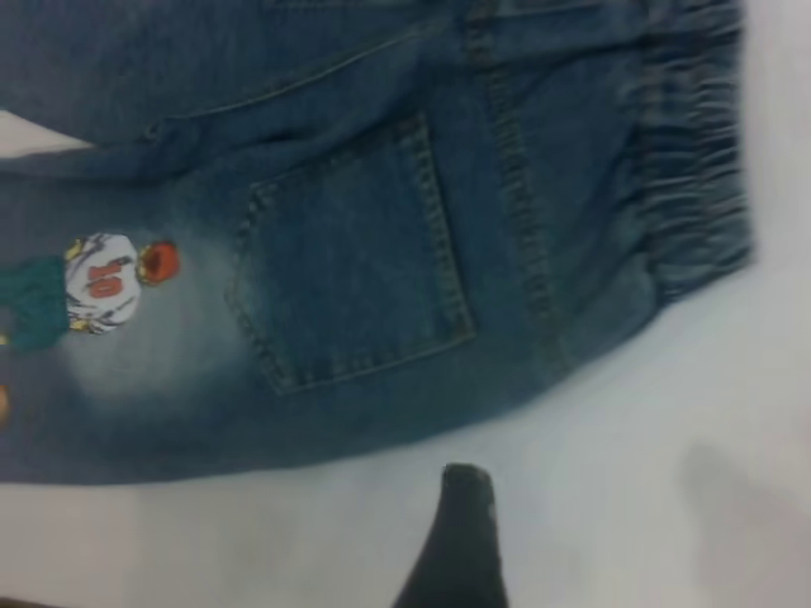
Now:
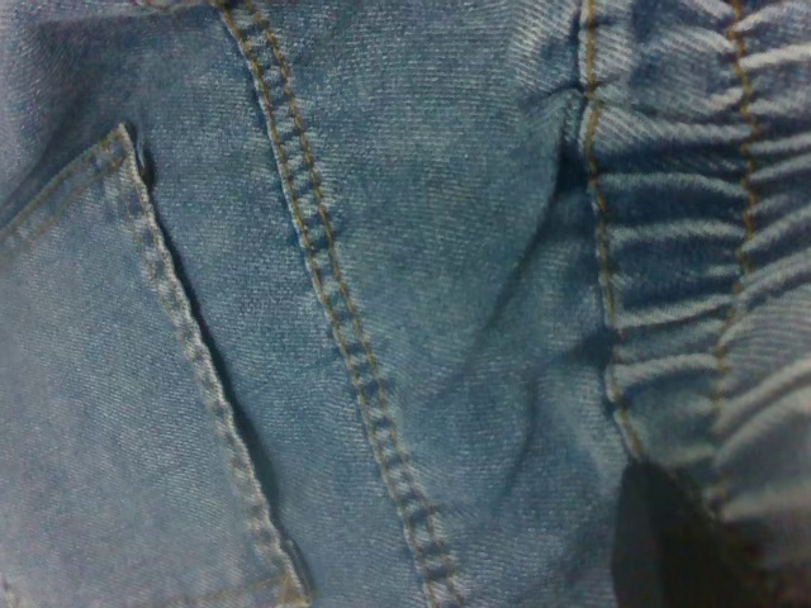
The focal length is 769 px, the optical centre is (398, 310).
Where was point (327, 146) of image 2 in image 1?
[524, 128]
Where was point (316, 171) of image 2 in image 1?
[516, 138]
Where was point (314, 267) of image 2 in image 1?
[505, 179]
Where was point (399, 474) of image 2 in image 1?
[532, 279]
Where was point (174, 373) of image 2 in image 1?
[407, 233]
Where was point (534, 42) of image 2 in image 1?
[627, 91]
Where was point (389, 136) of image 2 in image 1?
[554, 123]
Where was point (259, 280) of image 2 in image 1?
[479, 182]
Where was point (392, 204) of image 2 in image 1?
[550, 153]
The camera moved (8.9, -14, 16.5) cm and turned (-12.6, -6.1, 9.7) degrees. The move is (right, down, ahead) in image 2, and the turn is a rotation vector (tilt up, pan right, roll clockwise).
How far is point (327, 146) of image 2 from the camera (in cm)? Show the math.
In image 1: (524, 128)
Lens distortion: small
Corrected for the turn = (524, 128) rotated by (12.6, 6.1, -9.7) degrees = (573, -99)
Disparity in x = 573 - 327 = 246 px
Pixels from centre = 573 - 398 = 175 px
Depth = (focal length × move right - pixels from centre × move ahead) / disparity = (769 × 8.9 - 175 × 16.5) / 246 = (6844.1 - 2887.5) / 246 = 3956.6 / 246 = 16.1 cm
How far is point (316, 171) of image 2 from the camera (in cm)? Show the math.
In image 1: (516, 138)
Lens distortion: small
Corrected for the turn = (516, 138) rotated by (12.6, 6.1, -9.7) degrees = (565, -85)
Disparity in y = -85 - 171 = -256 px
Pixels from centre = -85 - 310 = -395 px
Depth = (focal length × move down - pixels from centre × move ahead) / disparity = (769 × (-14) - (-395) × 16.5) / (-256) = (-10766 - (-6517.5)) / (-256) = -4248.5 / (-256) = 16.6 cm
